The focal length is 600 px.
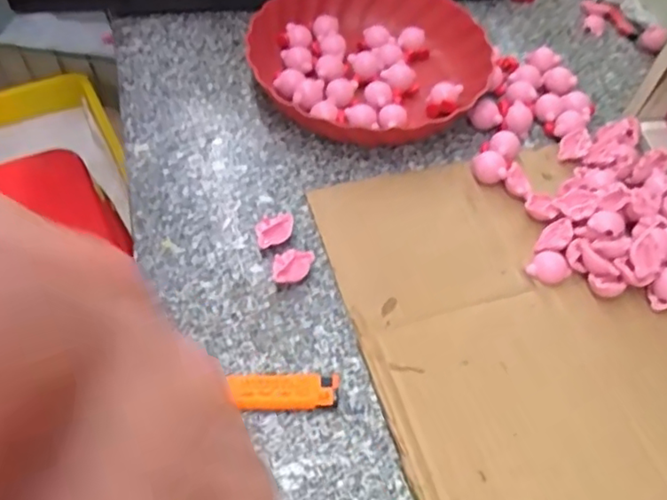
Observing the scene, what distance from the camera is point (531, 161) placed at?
572mm

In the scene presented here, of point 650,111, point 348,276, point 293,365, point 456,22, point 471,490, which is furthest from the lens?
point 456,22

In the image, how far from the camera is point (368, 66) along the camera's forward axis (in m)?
0.614

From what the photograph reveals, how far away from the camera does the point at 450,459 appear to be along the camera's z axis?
39.8 cm

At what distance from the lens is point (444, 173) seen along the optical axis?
0.559 m

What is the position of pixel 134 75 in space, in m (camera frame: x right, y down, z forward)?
(-0.202, -0.177, 0.624)

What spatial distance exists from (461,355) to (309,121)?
0.252m

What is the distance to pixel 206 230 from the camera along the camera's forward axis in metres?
0.518

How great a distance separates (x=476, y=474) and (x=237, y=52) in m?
0.488

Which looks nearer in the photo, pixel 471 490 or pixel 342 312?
pixel 471 490

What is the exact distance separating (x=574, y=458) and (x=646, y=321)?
136mm

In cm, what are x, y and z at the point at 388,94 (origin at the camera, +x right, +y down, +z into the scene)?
(5.4, -15.3, 58.9)

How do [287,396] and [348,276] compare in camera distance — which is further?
[348,276]

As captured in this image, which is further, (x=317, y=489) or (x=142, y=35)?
(x=142, y=35)

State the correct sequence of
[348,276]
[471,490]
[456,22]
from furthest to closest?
[456,22] > [348,276] > [471,490]

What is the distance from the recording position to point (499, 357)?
45.2 centimetres

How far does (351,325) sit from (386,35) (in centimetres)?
33.6

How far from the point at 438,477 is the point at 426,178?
272 mm

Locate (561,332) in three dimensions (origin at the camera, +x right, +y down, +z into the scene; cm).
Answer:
(17.9, 6.5, 46.4)

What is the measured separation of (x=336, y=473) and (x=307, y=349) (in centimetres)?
9.4

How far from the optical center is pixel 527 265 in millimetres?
498

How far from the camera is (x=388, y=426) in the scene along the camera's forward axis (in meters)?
0.413

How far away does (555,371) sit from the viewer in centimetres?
44.5
